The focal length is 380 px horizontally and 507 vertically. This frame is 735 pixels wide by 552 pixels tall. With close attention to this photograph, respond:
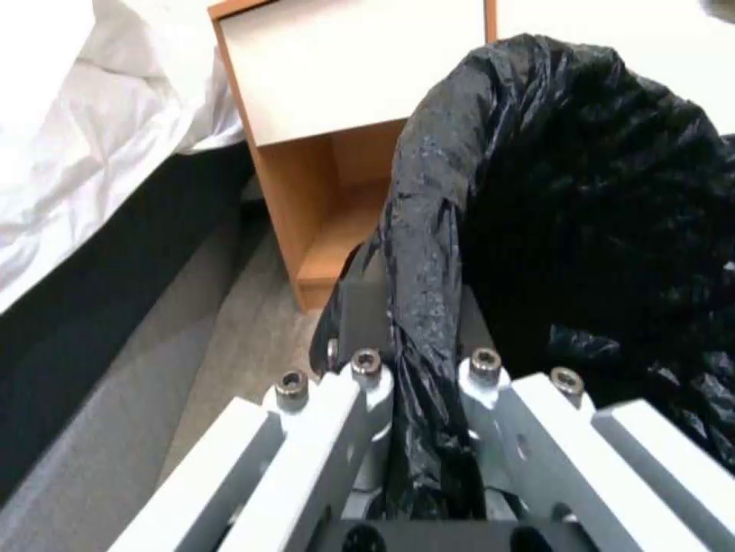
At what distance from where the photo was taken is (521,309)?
210mm

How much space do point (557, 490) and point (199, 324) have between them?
77.3 centimetres

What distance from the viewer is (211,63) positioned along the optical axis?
555mm

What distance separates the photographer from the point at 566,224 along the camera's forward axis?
19.0 cm

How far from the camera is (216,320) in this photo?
32.37 inches

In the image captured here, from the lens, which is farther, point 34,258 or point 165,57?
point 165,57

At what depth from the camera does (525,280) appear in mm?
203

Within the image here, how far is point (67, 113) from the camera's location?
345mm

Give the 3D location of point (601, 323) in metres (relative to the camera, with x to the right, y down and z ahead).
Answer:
(0.133, 0.020, 0.215)

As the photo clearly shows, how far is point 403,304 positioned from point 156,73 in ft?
1.509

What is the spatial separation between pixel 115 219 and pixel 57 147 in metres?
0.133

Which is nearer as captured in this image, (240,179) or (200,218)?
(200,218)

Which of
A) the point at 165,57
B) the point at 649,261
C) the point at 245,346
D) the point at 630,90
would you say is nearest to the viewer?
the point at 630,90

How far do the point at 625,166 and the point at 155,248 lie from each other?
57.4 cm

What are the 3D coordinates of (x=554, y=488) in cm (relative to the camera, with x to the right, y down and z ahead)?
(3.5, 3.0, 7.1)

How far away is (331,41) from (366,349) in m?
0.479

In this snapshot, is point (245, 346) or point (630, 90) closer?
point (630, 90)

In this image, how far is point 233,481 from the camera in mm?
72

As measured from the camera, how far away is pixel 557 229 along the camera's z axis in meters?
0.191

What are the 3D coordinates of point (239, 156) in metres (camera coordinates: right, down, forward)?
(-0.257, -0.179, 0.747)

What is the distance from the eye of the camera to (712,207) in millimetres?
174

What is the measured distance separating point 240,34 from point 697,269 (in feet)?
1.784

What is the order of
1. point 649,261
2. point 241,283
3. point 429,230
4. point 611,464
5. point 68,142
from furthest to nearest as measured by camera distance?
1. point 241,283
2. point 68,142
3. point 649,261
4. point 429,230
5. point 611,464
